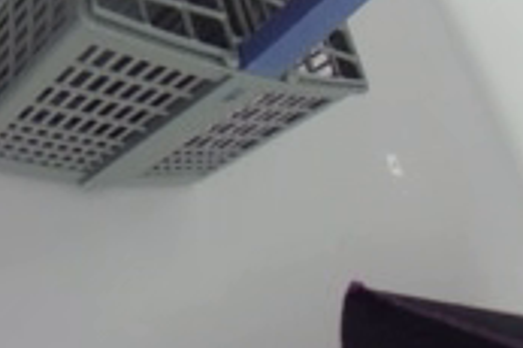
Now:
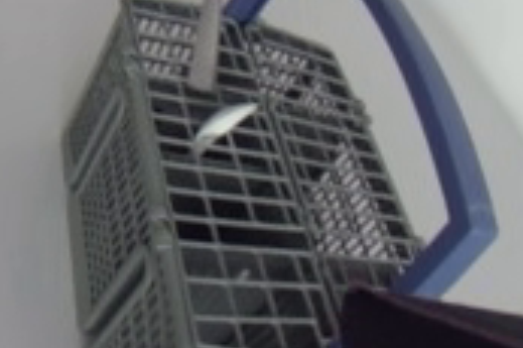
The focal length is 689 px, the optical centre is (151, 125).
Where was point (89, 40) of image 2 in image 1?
out of view
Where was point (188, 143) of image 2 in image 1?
out of view
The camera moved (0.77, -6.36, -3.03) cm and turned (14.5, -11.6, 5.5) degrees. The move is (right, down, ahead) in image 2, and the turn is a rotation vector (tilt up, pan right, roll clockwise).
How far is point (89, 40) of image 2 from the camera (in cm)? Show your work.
Match in image 1: out of view, so can't triangulate
Depth ~ 53.8 cm
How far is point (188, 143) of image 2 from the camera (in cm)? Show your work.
Match in image 1: out of view, so can't triangulate
Depth ~ 32.0 cm
